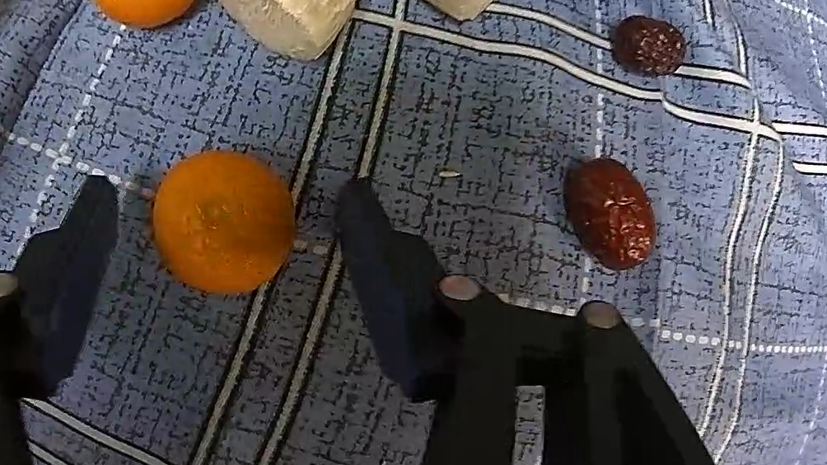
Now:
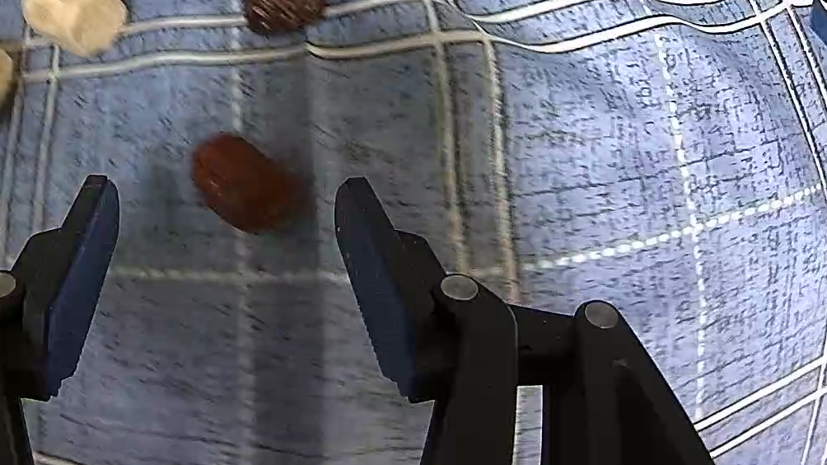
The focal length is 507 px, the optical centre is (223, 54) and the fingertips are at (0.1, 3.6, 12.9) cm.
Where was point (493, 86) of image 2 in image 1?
[776, 184]
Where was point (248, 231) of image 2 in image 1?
[607, 267]
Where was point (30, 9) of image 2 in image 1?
out of view
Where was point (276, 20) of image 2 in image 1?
[650, 59]
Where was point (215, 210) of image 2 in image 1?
[577, 236]
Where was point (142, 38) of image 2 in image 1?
[514, 24]
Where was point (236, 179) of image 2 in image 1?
[640, 215]
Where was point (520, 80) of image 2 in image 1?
[789, 185]
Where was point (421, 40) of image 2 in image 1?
[743, 125]
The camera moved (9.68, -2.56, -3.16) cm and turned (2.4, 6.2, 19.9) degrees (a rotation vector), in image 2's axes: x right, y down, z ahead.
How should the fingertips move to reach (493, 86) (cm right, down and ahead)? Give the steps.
Match in image 1: (776, 184)
Lens distortion: too large to triangulate
Depth ≈ 13.6 cm
Right of the camera ≈ 8.1 cm
Down from the camera ≈ 0.9 cm
From the fingertips = (right, down, depth) - fingertips = (8.1, 0.9, 13.6) - (0.1, 3.6, 12.9) = (8.0, -2.7, 0.7) cm
Would closing now pinch that exact spot? no
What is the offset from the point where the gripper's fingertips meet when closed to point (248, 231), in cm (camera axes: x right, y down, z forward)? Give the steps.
Match in image 1: (607, 267)
Lens distortion: too large to triangulate
Depth ≈ 13.6 cm
Right of the camera ≈ 0.7 cm
Down from the camera ≈ 4.9 cm
From the fingertips = (right, down, depth) - fingertips = (0.7, 4.9, 13.6) - (0.1, 3.6, 12.9) = (0.6, 1.3, 0.7) cm
Would closing now pinch that exact spot? maybe
